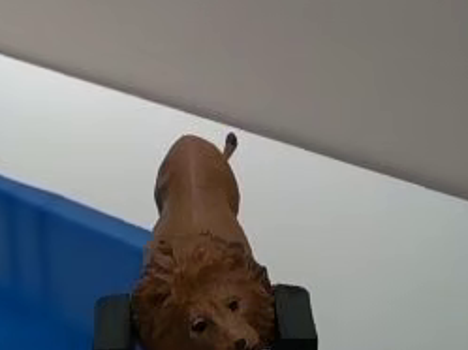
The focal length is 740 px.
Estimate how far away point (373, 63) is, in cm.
54.3
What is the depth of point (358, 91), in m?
0.558
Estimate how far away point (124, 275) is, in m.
0.369
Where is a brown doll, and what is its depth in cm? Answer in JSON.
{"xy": [203, 296], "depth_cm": 15.4}
